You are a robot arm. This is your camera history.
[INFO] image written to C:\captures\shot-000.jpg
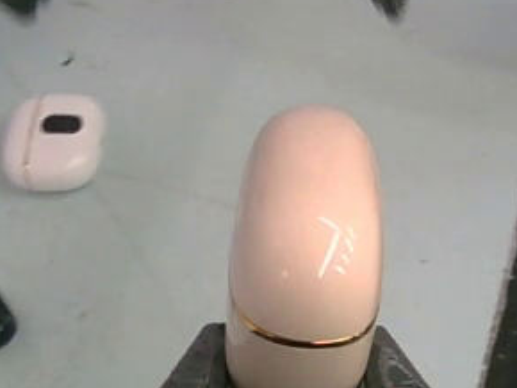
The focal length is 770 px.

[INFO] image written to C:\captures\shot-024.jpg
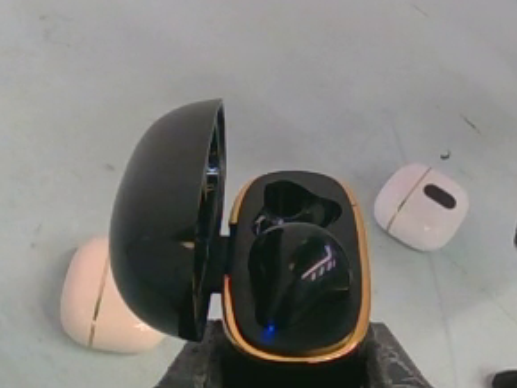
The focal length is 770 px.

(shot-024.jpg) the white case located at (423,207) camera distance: 39.6 centimeters
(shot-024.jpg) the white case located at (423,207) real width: 4.4 centimeters
